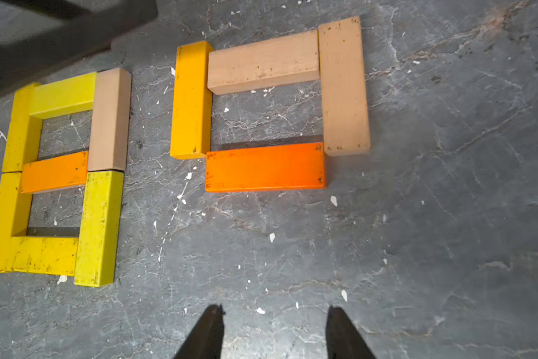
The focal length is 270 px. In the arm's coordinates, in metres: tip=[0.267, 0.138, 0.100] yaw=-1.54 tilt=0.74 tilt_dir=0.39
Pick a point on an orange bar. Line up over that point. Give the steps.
Orange bar: pixel (287, 167)
Where the gripper would land: (321, 277)
Error right in the image ≈ -0.019 m
Error up in the image ≈ 0.069 m
Image right, in the arm's axes = (cos(yaw), sin(yaw)) = (cos(-1.54), sin(-1.54)) = (0.031, -1.000)
Image up, in the arm's axes = (-sin(yaw), cos(yaw)) = (1.000, 0.031)
Move = error right × image right + error up × image up = -0.019 × (0.031, -1.000) + 0.069 × (1.000, 0.031) = (0.068, 0.021) m
New position = tip + move = (0.267, 0.138) + (0.068, 0.021) = (0.335, 0.159) m
Distance to move = √(0.068² + 0.021²) = 0.071 m
Lined up before moving (within 0.02 m)? 0.071 ≥ 0.02, so no
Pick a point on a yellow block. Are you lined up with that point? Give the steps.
Yellow block: pixel (191, 121)
Where the gripper would land: (321, 277)
Error right in the image ≈ -0.098 m
Error up in the image ≈ 0.107 m
Image right, in the arm's axes = (cos(yaw), sin(yaw)) = (cos(-1.54), sin(-1.54)) = (0.031, -1.000)
Image up, in the arm's axes = (-sin(yaw), cos(yaw)) = (1.000, 0.031)
Move = error right × image right + error up × image up = -0.098 × (0.031, -1.000) + 0.107 × (1.000, 0.031) = (0.104, 0.101) m
New position = tip + move = (0.267, 0.138) + (0.104, 0.101) = (0.371, 0.239) m
Distance to move = √(0.104² + 0.101²) = 0.145 m
Lined up (within 0.02 m)? 0.145 ≥ 0.02, so no
